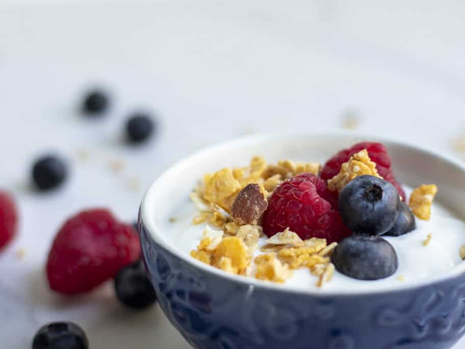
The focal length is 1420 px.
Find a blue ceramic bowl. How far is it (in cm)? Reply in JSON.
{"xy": [318, 316], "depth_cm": 37.6}
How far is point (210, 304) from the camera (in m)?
0.388
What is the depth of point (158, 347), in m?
0.451
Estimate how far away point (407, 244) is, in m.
0.416
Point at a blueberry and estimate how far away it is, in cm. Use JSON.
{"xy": [365, 257], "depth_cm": 39.4}
